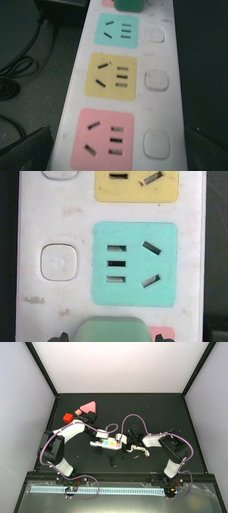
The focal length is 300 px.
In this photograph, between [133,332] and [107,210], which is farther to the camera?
[107,210]

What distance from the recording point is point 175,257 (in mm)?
118

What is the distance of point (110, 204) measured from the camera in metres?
0.119

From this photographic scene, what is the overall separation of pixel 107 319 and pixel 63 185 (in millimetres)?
56

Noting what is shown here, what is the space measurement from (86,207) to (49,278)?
0.033m

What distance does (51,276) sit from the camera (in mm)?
121

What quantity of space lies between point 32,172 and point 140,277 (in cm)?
6.1

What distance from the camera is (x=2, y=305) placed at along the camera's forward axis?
0.156 m

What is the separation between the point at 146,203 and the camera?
0.118m

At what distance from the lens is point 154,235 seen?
11.8cm

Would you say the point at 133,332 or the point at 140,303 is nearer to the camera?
the point at 133,332

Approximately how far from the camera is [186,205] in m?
0.118

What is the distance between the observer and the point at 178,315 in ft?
0.389

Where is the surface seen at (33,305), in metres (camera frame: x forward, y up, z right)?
(0.122, -0.020, -0.033)

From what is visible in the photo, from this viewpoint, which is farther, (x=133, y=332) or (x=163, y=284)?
(x=163, y=284)

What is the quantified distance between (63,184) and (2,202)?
51 millimetres

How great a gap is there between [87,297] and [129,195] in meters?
0.043

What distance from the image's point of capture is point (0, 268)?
15.5 centimetres

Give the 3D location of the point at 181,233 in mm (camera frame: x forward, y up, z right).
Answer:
(118, 9, 26)

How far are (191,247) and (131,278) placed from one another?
0.026m

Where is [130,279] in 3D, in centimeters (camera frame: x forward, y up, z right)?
(11.8, -0.9, 0.7)
